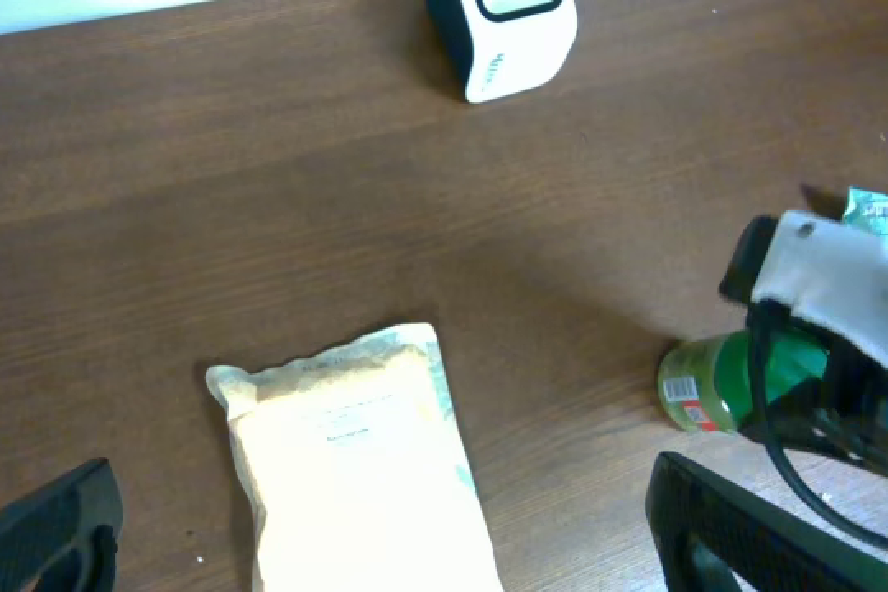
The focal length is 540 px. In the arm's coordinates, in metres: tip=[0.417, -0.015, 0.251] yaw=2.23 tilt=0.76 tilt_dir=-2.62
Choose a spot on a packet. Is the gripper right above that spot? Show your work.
Packet: at (347, 444)
Where the gripper would land: (332, 466)
Gap right in the image: about 0.010 m
Gap up in the image: about 0.013 m
Image right, in the arm's axes = (cos(yaw), sin(yaw)) = (cos(2.23), sin(2.23)) = (-0.612, 0.790)
Image up, in the arm's axes = (-sin(yaw), cos(yaw)) = (-0.790, -0.612)
Move = gap right * image right + gap up * image up = 0.010 * (-0.612, 0.790) + 0.013 * (-0.790, -0.612) = (-0.016, 0.000) m
Goal = tip + move = (0.417, -0.015) + (-0.016, 0.000) = (0.401, -0.015) m
Length of the move = sqrt((-0.016)^2 + 0.000^2) = 0.016 m
Lined up (within 0.02 m)? 0.016 < 0.02, so yes
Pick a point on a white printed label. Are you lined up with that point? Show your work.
White printed label: at (679, 387)
Where the gripper would land: (332, 466)
Gap right in the image: about 0.233 m
Gap up in the image: about 0.053 m
Image right, in the arm's axes = (cos(yaw), sin(yaw)) = (cos(2.23), sin(2.23)) = (-0.612, 0.790)
Image up, in the arm's axes = (-sin(yaw), cos(yaw)) = (-0.790, -0.612)
Move = gap right * image right + gap up * image up = 0.233 * (-0.612, 0.790) + 0.053 * (-0.790, -0.612) = (-0.184, 0.152) m
Goal = tip + move = (0.417, -0.015) + (-0.184, 0.152) = (0.233, 0.137) m
Length of the move = sqrt((-0.184)^2 + 0.152^2) = 0.239 m
Lined up (within 0.02 m)? 0.239 >= 0.02, so no
